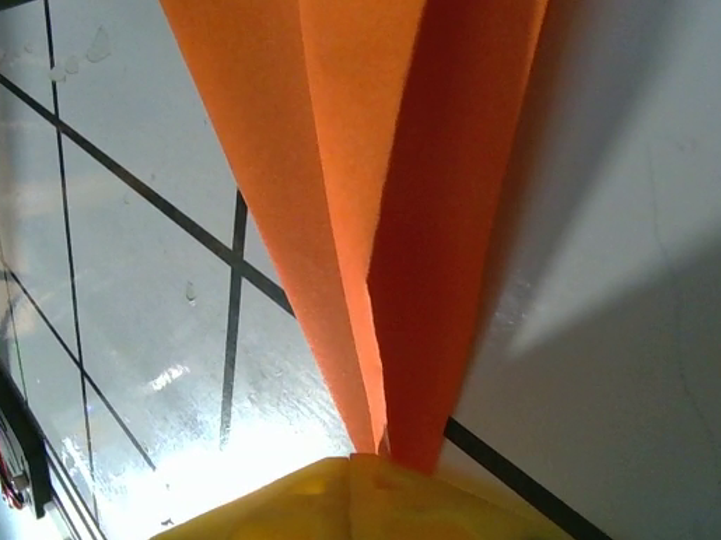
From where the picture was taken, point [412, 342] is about 0.08 m away.
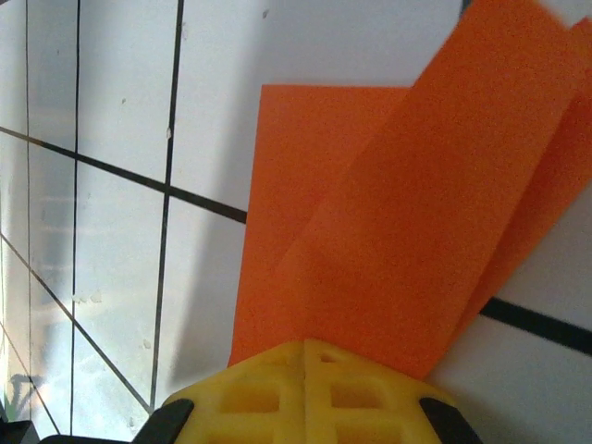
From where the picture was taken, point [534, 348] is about 0.06 m away.
